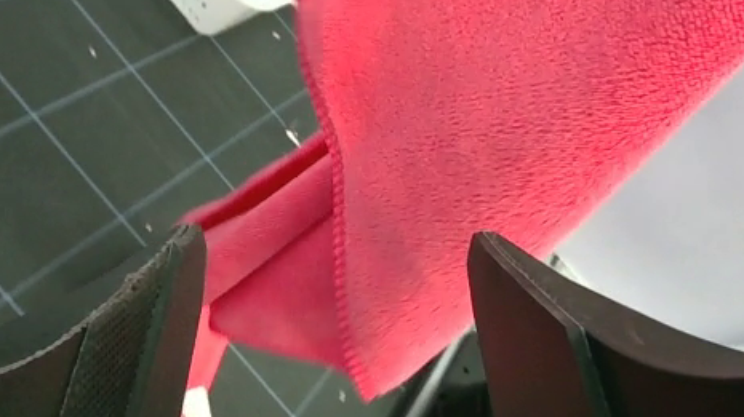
Prompt: would 1.2 inches of forward travel leave the gripper short of the hot pink terry towel at pixel (506, 40)
Response: yes

Prompt: Horizontal alignment with the hot pink terry towel at pixel (506, 40) requires moving which way, left or right?
Response: Should be right.

